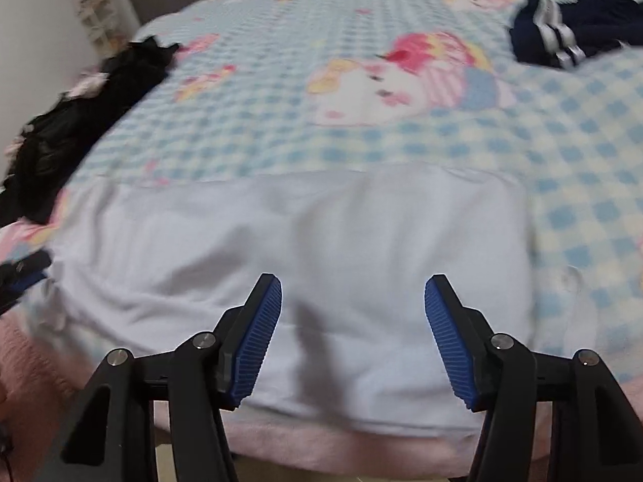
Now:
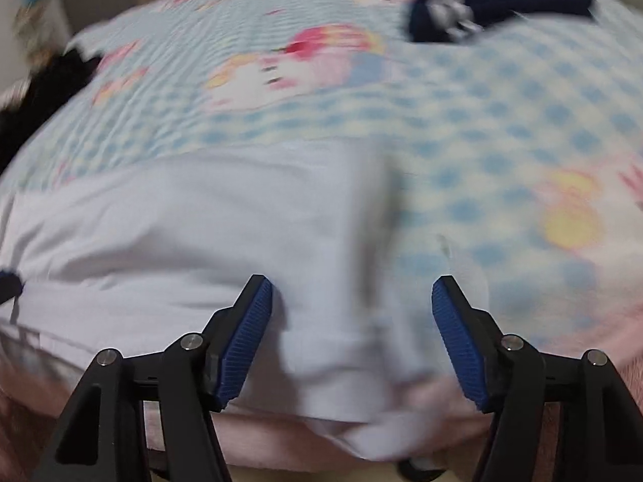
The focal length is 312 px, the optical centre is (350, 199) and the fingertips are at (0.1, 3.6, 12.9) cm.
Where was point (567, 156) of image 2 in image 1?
out of view
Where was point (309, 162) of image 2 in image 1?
[460, 196]
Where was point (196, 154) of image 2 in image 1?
[324, 175]
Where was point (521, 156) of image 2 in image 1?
[628, 204]
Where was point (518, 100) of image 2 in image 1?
[625, 142]
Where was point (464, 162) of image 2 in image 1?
[581, 205]
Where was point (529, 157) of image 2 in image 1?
[634, 206]
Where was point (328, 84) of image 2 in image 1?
[442, 104]
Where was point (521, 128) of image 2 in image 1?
[628, 174]
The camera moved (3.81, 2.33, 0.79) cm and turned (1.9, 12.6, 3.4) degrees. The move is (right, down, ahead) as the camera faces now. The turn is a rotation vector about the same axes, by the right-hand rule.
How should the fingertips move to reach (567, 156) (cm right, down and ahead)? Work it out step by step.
Match in image 1: out of view, so can't triangulate
Depth by eye ≈ 14.7 cm
Right of the camera ≈ 12.6 cm
Down from the camera ≈ -2.5 cm
From the fingertips = (right, down, depth) − fingertips = (12.6, -2.5, 14.7) − (0.1, 3.6, 12.9) = (12.5, -6.1, 1.8) cm
If I closed now, would that point be between the fingertips? no
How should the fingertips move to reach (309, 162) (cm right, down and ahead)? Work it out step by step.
Match in image 1: (460, 196)
Lens distortion: small
With the camera's turn undone = (460, 196) rotated by (-1.9, -12.6, -3.4) degrees = (387, 202)
Parallax in x = 387 − 309 = 78 px
Pixels from centre = 387 − 350 = 37 px
Depth = (focal length × move right − pixels from centre × move ahead) / parallax = (312 × 3.81 − 37 × 0.79) / 78 = (1188.72 − 29.23) / 78 = 1159.49 / 78 = 14.9 cm
Right of the camera = (x − centre x) × depth / focal length = (309 − 350) × 14.9 / 312 = -2.0 cm
Down from the camera = (y − centre y) × depth / focal length = (162 − 199) × 14.9 / 312 = -1.8 cm
From the fingertips = (right, down, depth) − fingertips = (-2.0, -1.8, 14.9) − (0.1, 3.6, 12.9) = (-2.1, -5.4, 2.0) cm
If I closed now, would that point be between the fingertips? no
